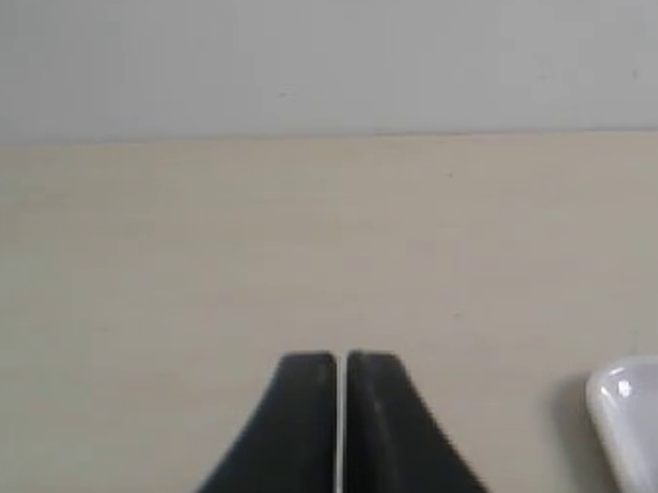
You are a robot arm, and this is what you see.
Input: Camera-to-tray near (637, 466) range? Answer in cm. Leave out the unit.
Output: 39.4
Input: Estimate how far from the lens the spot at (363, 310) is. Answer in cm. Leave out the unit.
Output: 49.3
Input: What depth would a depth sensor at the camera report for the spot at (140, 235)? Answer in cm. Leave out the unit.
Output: 56.4
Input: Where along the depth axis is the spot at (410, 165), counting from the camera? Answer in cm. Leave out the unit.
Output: 63.2
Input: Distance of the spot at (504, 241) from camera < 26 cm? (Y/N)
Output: N.
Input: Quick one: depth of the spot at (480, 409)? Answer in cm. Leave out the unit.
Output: 42.7
